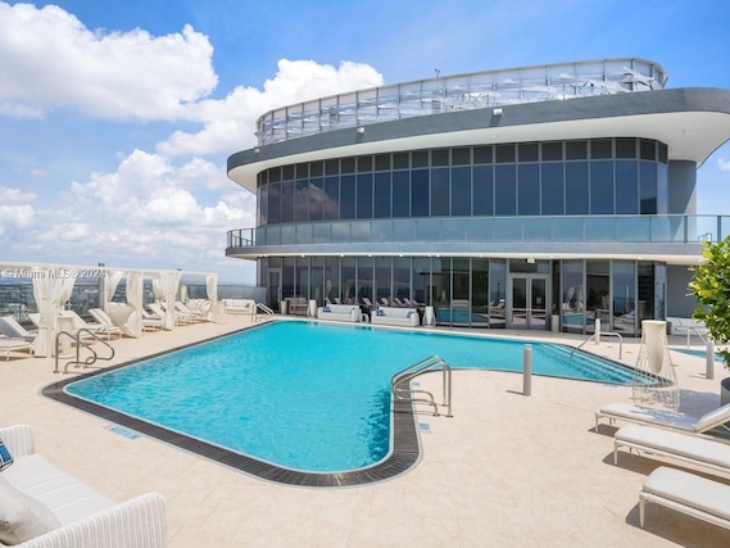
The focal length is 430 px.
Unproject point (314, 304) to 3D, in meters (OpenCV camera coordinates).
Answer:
(-2.71, 1.65, 23.23)

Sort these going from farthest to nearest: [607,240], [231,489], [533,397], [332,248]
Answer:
1. [332,248]
2. [607,240]
3. [533,397]
4. [231,489]

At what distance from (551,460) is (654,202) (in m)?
17.6

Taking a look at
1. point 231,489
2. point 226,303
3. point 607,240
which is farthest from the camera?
point 226,303

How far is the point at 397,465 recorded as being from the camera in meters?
5.12

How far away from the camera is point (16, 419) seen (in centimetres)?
636

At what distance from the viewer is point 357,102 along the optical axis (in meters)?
22.5

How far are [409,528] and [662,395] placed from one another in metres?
7.00

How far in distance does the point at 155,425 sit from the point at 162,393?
2674 mm

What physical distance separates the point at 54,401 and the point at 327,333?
11.4 metres

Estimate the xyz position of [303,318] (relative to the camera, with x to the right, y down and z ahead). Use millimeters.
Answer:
(-3195, 2309, 22246)

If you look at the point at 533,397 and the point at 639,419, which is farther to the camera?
the point at 533,397

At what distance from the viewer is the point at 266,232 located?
23.9 metres

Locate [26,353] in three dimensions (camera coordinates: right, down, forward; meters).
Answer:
(-9.54, 2.23, 11.91)

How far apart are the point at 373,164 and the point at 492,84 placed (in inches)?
261

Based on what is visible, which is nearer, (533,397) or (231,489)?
(231,489)

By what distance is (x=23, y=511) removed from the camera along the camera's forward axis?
2.39 m

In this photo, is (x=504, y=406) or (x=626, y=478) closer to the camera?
(x=626, y=478)

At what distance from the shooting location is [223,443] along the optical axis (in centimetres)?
623

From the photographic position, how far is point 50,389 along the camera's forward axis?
8080 millimetres

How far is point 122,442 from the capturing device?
563 cm

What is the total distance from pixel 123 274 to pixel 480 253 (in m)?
14.7

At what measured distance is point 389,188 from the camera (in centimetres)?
2190
